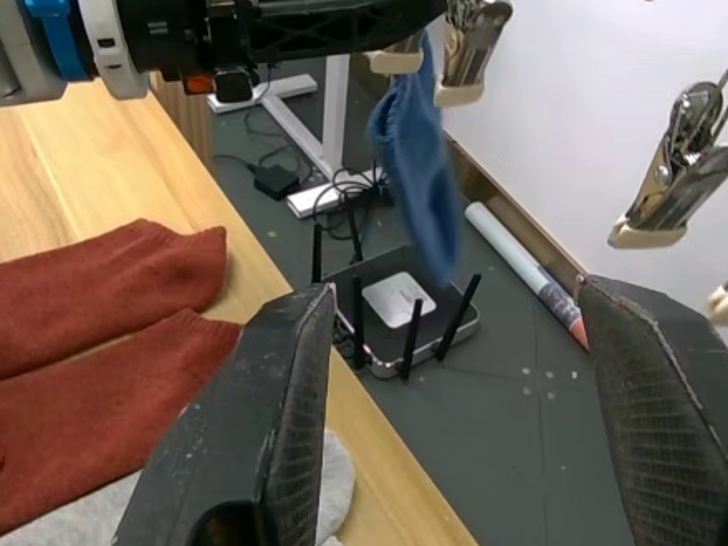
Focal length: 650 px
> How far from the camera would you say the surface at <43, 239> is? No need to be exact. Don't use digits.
eighteen inches
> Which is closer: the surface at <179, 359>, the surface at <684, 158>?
the surface at <684, 158>
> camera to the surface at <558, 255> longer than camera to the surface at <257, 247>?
yes
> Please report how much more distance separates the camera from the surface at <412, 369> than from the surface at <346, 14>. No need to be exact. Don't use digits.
thirty-seven inches
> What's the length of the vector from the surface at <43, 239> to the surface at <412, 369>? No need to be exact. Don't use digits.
thirty-two inches
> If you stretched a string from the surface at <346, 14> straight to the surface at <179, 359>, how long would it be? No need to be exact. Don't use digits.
nine inches
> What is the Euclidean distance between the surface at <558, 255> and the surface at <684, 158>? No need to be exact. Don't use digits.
forty-four inches
